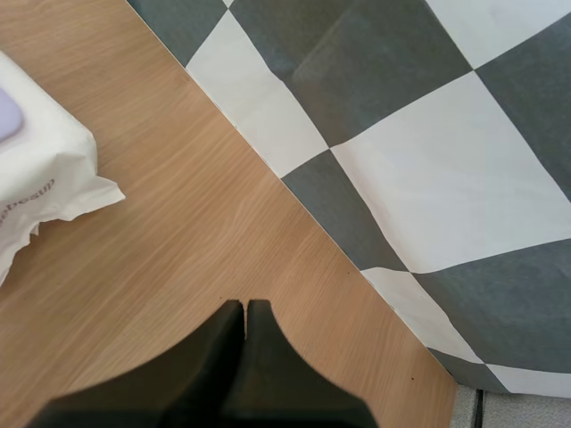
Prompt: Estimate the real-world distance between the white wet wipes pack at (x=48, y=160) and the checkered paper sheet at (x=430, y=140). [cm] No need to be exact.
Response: 26 cm.

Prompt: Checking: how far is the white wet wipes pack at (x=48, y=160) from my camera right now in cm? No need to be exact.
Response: 21 cm.

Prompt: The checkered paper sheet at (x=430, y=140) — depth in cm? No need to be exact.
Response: 26 cm.

